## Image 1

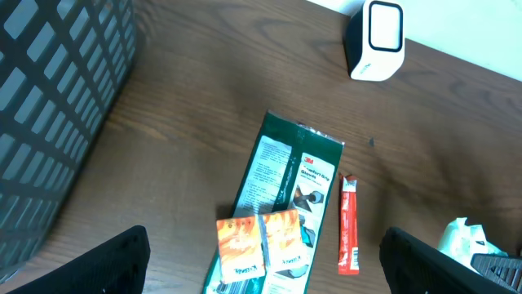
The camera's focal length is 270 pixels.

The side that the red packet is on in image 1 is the right.
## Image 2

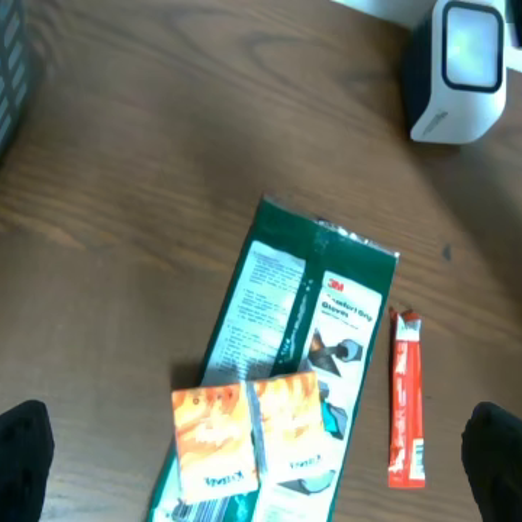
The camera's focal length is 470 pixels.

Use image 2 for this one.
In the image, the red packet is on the right.
